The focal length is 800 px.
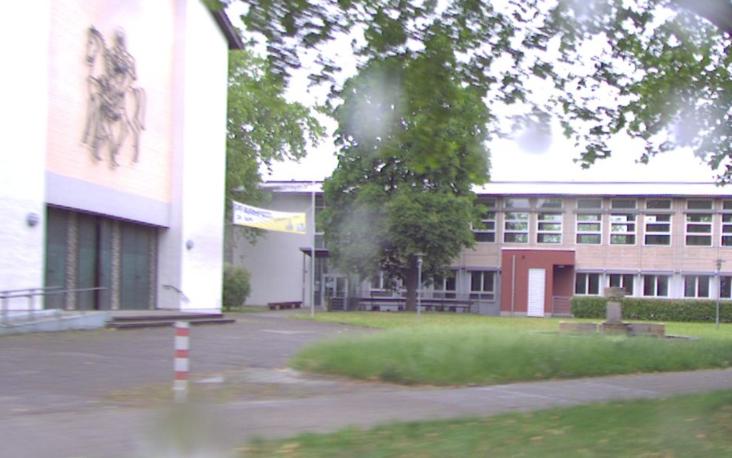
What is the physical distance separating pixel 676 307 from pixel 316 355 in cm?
3305

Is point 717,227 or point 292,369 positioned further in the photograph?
point 717,227

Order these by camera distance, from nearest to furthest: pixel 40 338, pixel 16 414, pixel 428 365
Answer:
1. pixel 16 414
2. pixel 428 365
3. pixel 40 338

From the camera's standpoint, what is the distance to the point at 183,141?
32100 millimetres

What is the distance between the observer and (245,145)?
53701mm

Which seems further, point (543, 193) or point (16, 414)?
point (543, 193)

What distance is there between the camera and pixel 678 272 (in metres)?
51.5

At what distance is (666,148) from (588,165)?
6.47m

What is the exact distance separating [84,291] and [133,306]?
9.52 ft

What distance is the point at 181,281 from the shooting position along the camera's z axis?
3168cm

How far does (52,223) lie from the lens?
25847mm

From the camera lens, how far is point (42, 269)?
23748 mm

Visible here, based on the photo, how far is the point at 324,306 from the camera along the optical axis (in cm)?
4929

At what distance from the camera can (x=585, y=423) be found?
799 cm

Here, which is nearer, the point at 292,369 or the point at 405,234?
the point at 292,369

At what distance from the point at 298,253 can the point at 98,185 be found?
103 feet

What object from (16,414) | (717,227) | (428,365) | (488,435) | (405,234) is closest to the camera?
(488,435)

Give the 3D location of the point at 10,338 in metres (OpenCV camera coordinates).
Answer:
(-8.01, 2.41, 18.56)

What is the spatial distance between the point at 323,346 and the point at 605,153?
670 centimetres

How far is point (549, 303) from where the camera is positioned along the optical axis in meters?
45.9

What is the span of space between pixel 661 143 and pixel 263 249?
139 ft

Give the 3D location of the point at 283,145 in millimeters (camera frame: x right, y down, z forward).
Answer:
(-6050, -5914, 61388)

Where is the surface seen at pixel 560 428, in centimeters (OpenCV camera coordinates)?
(198, 194, 781)
